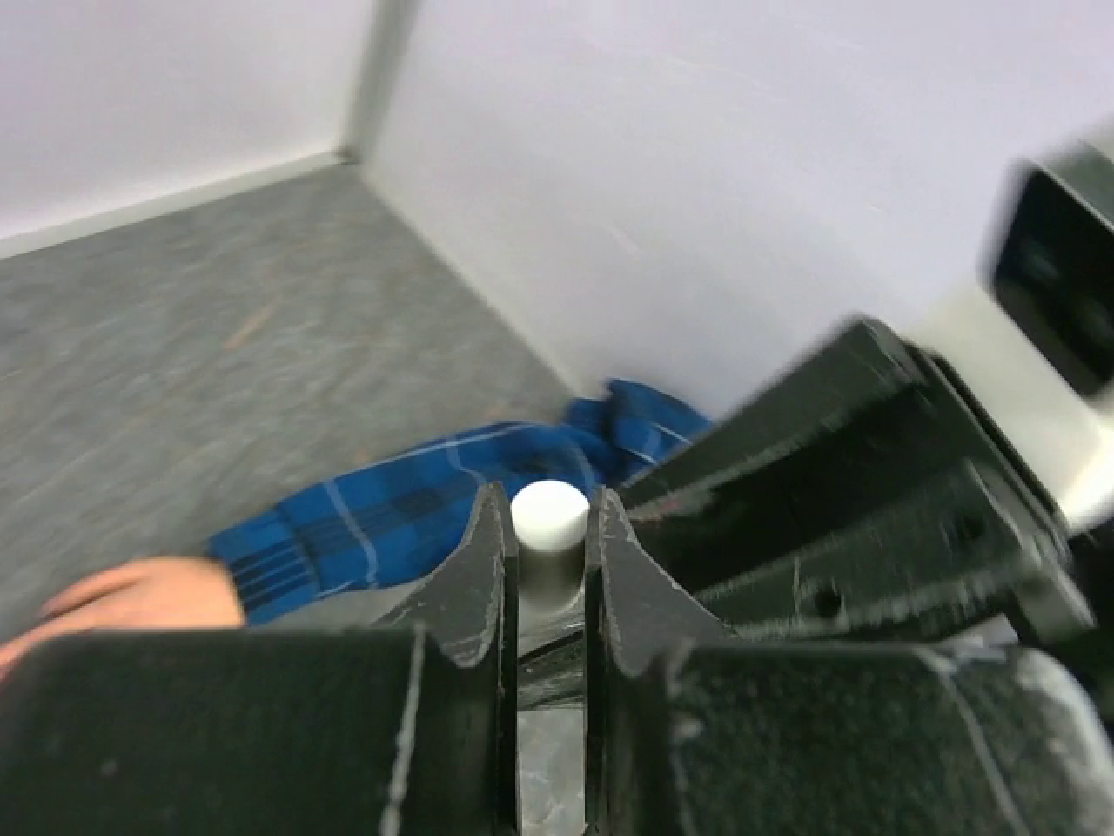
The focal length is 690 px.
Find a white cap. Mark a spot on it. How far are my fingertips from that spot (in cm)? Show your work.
Where the fingertips would meet: at (559, 505), depth ≈ 14.9 cm
White cap: at (547, 509), depth ≈ 12.4 cm
Ahead = object depth - fingertip depth = 12.4 - 14.9 = -2.5 cm
Right of the fingertips ≈ -0.2 cm
Down from the fingertips ≈ -0.2 cm
Straight-line distance = sqrt(ahead^2 + right^2 + down^2) = sqrt((-2.5)^2 + (-0.2)^2 + (-0.2)^2) = 2.5 cm
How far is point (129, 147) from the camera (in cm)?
64.2
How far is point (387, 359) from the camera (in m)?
0.725
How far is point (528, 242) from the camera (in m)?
0.819
